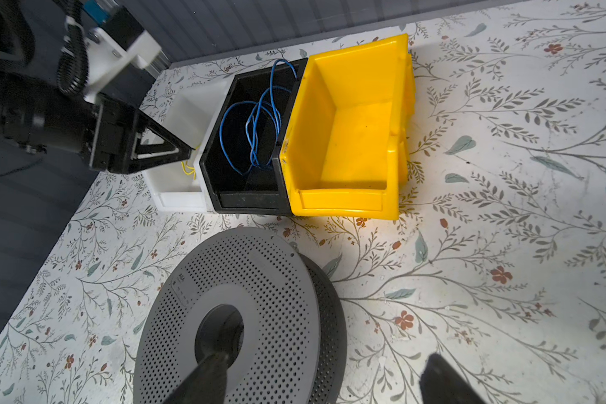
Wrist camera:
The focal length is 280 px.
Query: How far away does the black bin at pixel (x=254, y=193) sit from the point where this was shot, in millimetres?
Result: 335mm
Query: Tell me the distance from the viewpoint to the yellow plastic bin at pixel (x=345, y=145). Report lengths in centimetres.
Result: 36cm
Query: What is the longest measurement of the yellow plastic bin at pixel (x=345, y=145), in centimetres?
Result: 18cm
